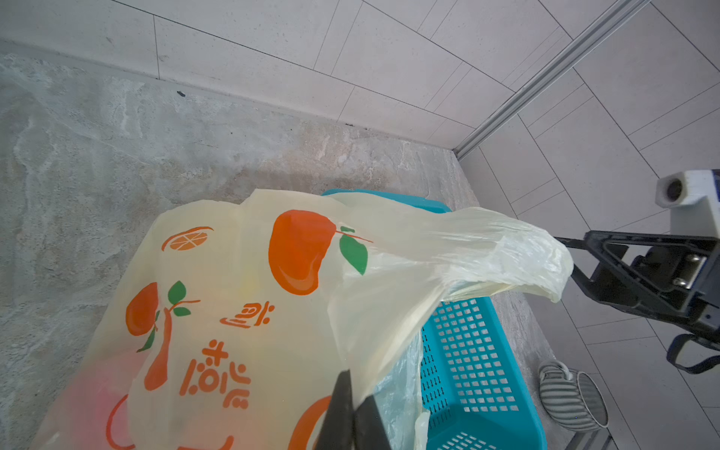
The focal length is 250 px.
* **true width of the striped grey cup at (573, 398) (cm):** 12.9
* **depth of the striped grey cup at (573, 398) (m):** 0.481
